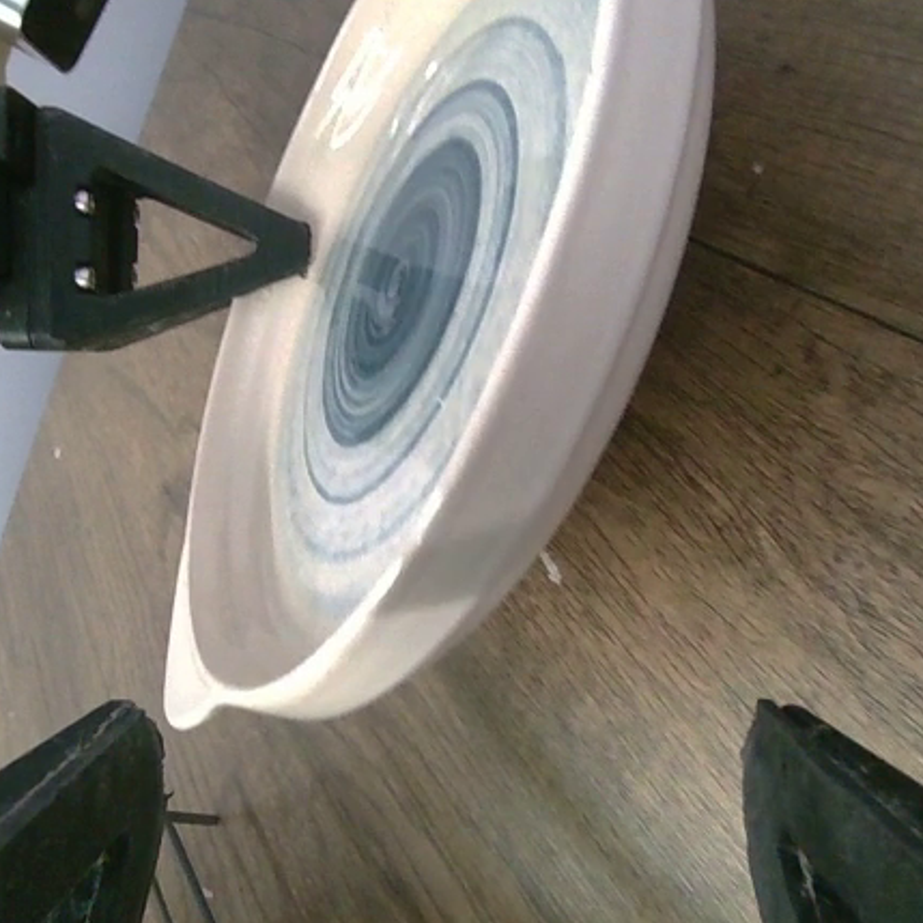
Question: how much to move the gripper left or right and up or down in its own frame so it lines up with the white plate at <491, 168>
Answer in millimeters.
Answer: Move 7 millimeters to the right and 52 millimeters up.

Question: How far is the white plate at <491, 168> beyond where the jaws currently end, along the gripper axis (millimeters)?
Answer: That'd be 102 millimeters.

